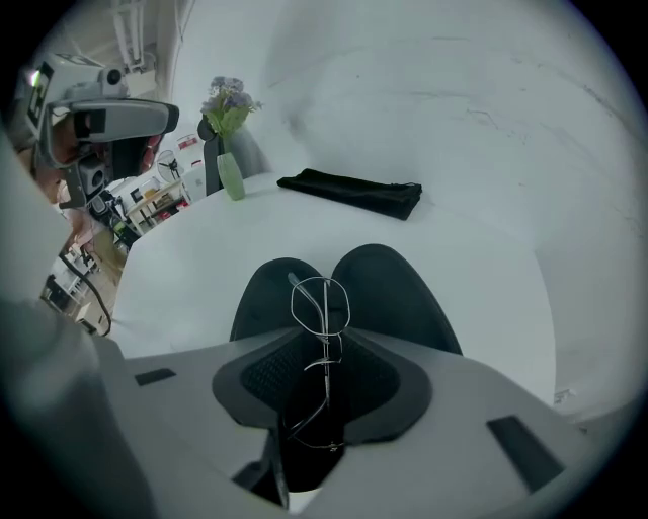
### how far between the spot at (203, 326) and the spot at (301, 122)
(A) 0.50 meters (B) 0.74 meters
(A) 0.50 meters

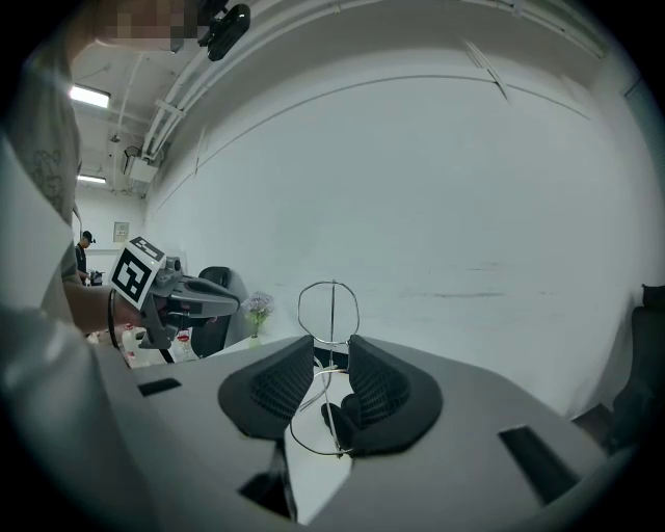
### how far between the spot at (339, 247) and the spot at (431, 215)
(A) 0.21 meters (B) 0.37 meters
(B) 0.37 meters

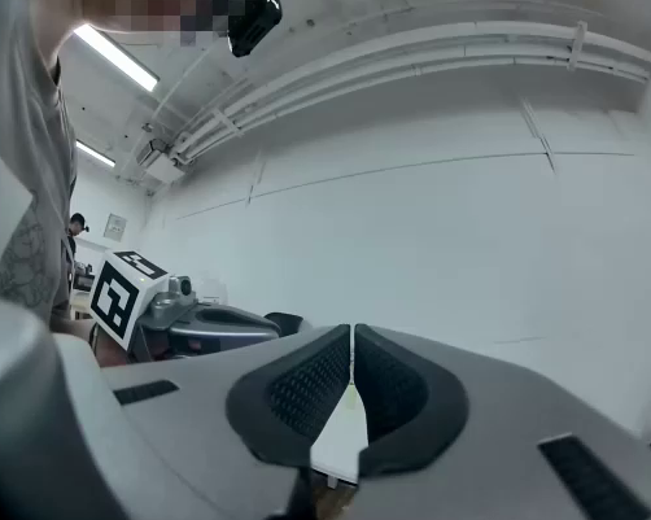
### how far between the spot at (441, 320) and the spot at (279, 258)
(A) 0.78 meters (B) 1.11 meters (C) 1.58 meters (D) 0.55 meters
(B) 1.11 meters

